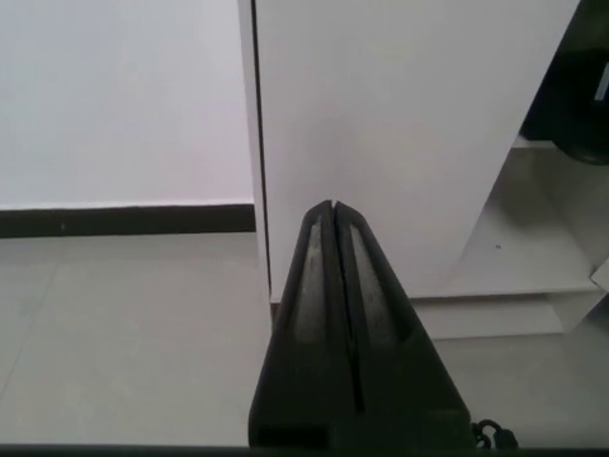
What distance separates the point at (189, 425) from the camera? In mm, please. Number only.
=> 493
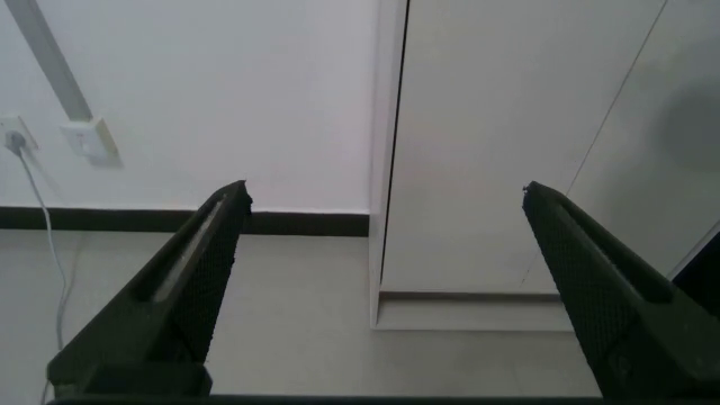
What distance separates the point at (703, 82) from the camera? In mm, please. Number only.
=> 341
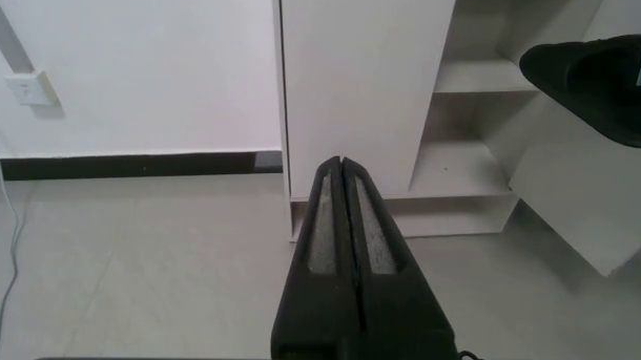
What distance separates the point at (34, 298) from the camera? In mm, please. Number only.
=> 566
